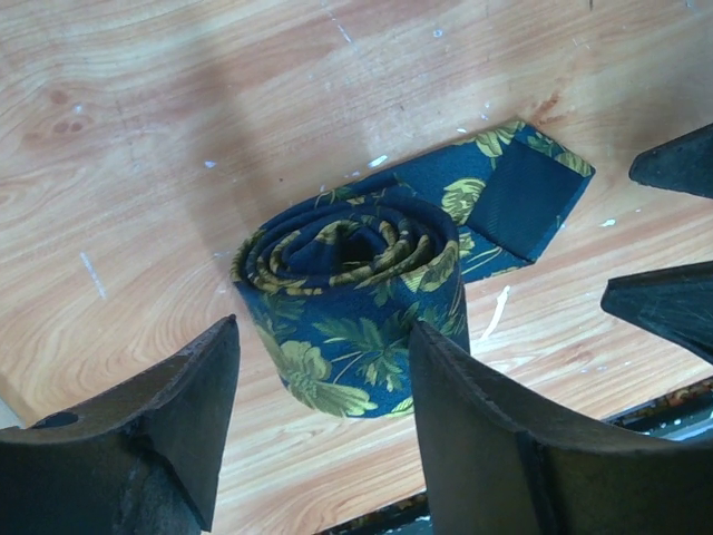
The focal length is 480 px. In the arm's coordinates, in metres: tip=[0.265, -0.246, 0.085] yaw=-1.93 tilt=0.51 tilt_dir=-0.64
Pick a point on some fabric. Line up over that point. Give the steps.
Fabric: at (370, 273)
Going straight down, the gripper lands at: (323, 328)
Gap right in the picture ≈ 0.016 m
Gap up in the picture ≈ 0.015 m
Picture right, in the arm's axes = (cos(yaw), sin(yaw)) = (cos(-1.93), sin(-1.93)) = (-0.352, -0.936)
Picture up, in the arm's axes = (-sin(yaw), cos(yaw)) = (0.936, -0.352)
Move = gap right × picture right + gap up × picture up = 0.016 × (-0.352, -0.936) + 0.015 × (0.936, -0.352) = (0.008, -0.020) m
New position = tip + move = (0.265, -0.246) + (0.008, -0.020) = (0.273, -0.266) m
Distance to move = √(0.008² + (-0.020)²) = 0.022 m
Lined up already (within 0.02 m)? 0.022 ≥ 0.02, so no
